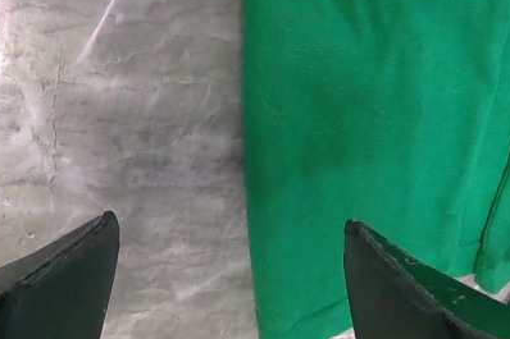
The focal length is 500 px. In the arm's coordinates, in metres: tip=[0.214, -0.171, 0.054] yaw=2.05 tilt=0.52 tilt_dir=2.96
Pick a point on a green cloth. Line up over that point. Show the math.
Green cloth: pixel (451, 70)
Going straight down, the gripper lands at: (193, 162)
Offset right in the image ≈ 0.102 m
Offset up in the image ≈ 0.029 m
Image right, in the arm's axes = (cos(yaw), sin(yaw)) = (cos(2.05), sin(2.05)) = (-0.461, 0.887)
Image up, in the arm's axes = (-sin(yaw), cos(yaw)) = (-0.887, -0.461)
Move = offset right · image right + offset up · image up = 0.102 · (-0.461, 0.887) + 0.029 · (-0.887, -0.461) = (-0.073, 0.077) m
Target = tip + move = (0.214, -0.171) + (-0.073, 0.077) = (0.141, -0.094) m
Distance to move = √((-0.073)² + 0.077²) = 0.106 m
Lined up before the move (within 0.02 m)? 0.106 ≥ 0.02, so no
